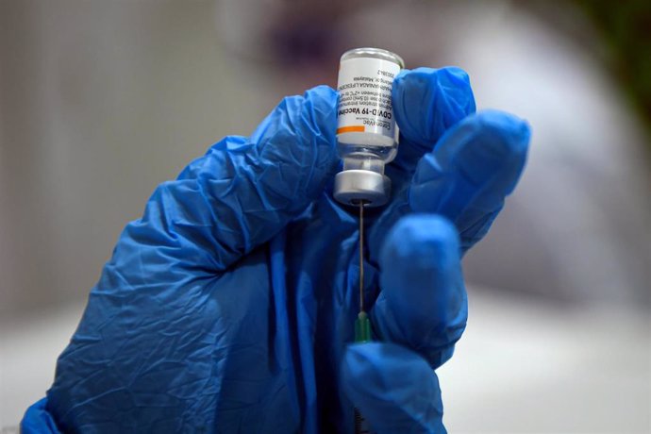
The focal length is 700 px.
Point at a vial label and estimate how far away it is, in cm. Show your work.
Location: (366, 96)
Edges: (366, 58), (366, 132)
Span in pixels = 132 - 58 = 74 px
Actual span ≈ 1.8 cm
Depth = focal length · actual span / span in pixels = 700 · 1.8 / 74 = 17.0 cm
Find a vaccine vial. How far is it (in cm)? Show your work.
Location: (365, 125)
Edges: (361, 203), (369, 48)
Span in pixels = √((369 - 361)² + (203 - 48)²) = 155 px
Actual span ≈ 3.7 cm
Depth = focal length · actual span / span in pixels = 700 · 3.7 / 155 = 16.7 cm
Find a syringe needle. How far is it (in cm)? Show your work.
Location: (361, 256)
Edges: (360, 312), (361, 200)
Span in pixels = √((361 - 360)² + (312 - 200)²) = 112 px
Actual span ≈ 2.7 cm
Depth = focal length · actual span / span in pixels = 700 · 2.7 / 112 = 16.9 cm
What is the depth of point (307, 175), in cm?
18.4
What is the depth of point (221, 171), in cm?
18.8
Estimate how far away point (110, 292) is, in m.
0.182
